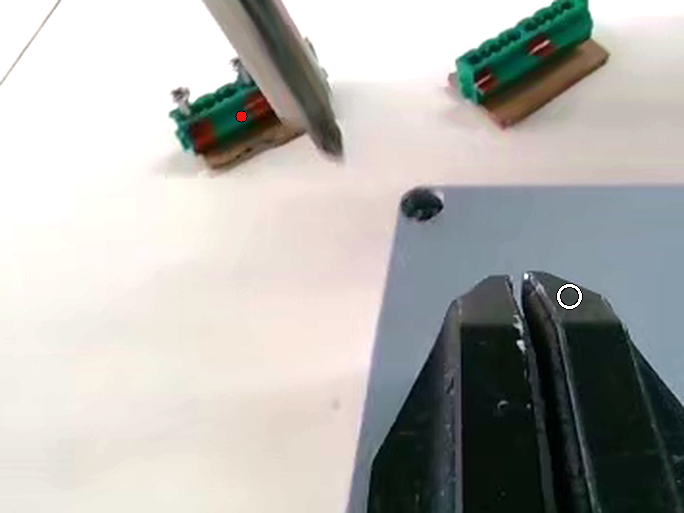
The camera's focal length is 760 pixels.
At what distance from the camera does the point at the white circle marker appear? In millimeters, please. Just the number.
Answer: 99
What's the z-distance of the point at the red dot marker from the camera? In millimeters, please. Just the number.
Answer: 233
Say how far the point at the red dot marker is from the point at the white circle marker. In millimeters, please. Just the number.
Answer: 155
